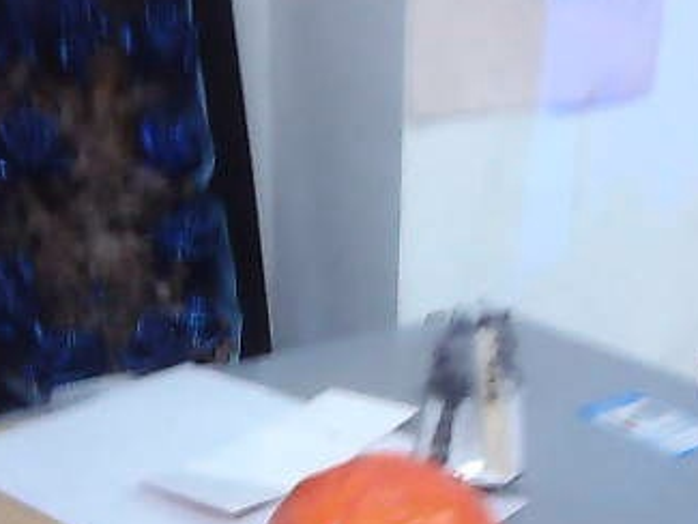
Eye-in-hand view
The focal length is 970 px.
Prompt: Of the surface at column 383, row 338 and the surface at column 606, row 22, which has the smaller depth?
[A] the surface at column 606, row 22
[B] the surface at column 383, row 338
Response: [B]

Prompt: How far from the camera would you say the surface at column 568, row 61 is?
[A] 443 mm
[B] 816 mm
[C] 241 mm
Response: [B]

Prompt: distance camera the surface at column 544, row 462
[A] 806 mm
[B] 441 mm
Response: [B]

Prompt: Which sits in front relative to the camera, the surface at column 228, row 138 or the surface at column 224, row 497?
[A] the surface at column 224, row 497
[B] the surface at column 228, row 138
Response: [A]

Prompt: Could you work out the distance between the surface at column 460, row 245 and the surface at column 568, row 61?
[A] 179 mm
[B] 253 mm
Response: [A]

